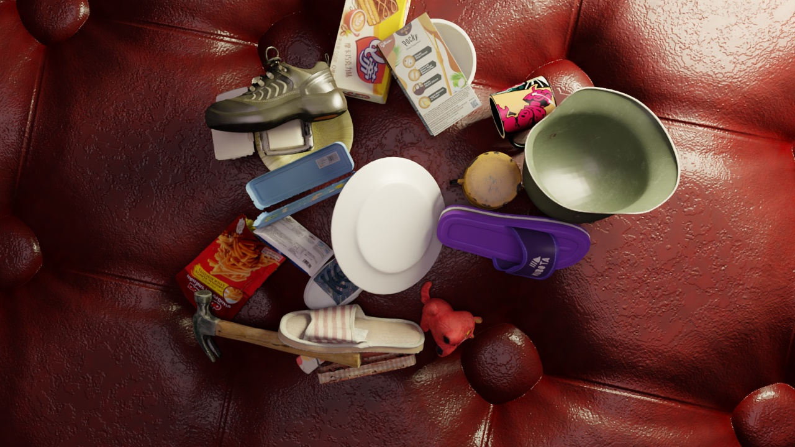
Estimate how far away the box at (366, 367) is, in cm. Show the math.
Endpoints: (317, 374), (415, 355)
True span ≈ 18.4 cm
Span in pixels = √((415 − 317)² + (374 − 355)²) = 100 px
Focal length ≈ 570 px
Distance from the camera = focal length × true span ÷ span in pixels = 570 × 18.4 ÷ 100 = 104.9 cm
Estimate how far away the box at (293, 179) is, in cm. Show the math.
Endpoints: (254, 205), (353, 160)
True span ≈ 19.2 cm
Span in pixels = √((353 − 254)² + (205 − 160)²) = 109 px
Distance from the camera = focal length × true span ÷ span in pixels = 570 × 19.2 ÷ 109 = 100.4 cm
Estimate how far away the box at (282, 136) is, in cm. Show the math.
Endpoints: (211, 130), (312, 130)
True span ≈ 18.4 cm
Span in pixels = 312 − 211 = 101 px
Distance from the camera = focal length × true span ÷ span in pixels = 570 × 18.4 ÷ 101 = 103.8 cm
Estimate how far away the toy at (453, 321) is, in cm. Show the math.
Endpoints: (421, 299), (473, 337)
True span ≈ 11.9 cm
Span in pixels = √((473 − 421)² + (337 − 299)²) = 64 px
Distance from the camera = focal length × true span ÷ span in pixels = 570 × 11.9 ÷ 64 = 106.0 cm
